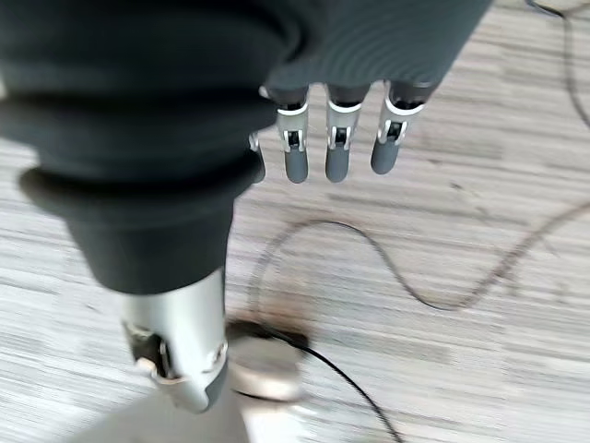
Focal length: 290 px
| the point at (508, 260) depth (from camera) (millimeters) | 563 |
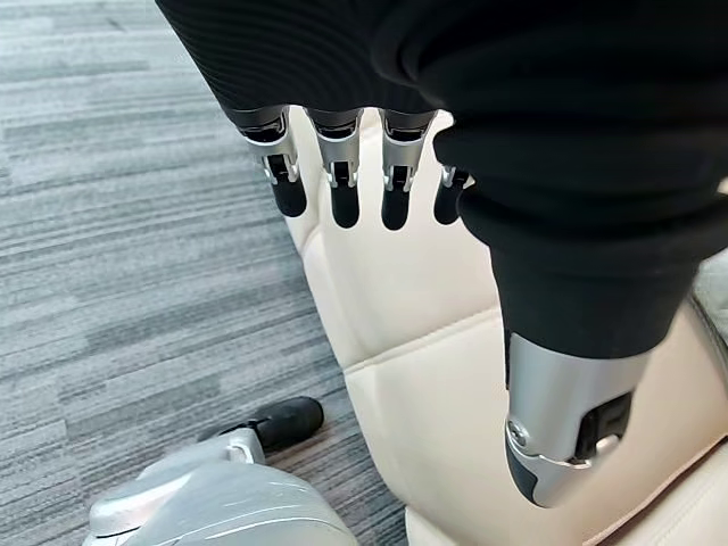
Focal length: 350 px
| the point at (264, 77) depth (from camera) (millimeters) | 76 |
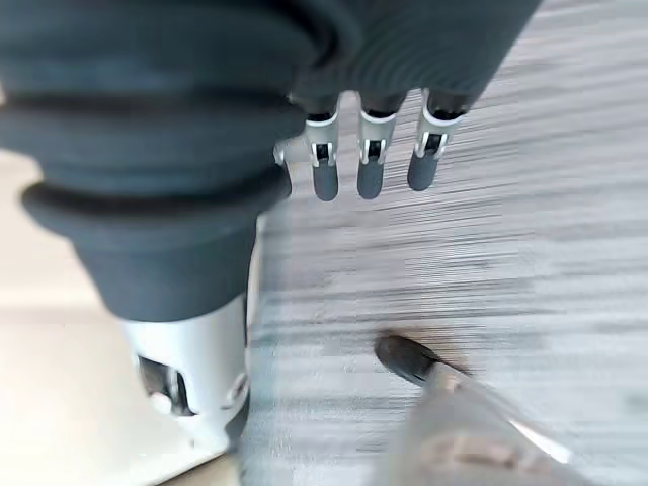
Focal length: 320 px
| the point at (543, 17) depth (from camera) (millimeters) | 650 |
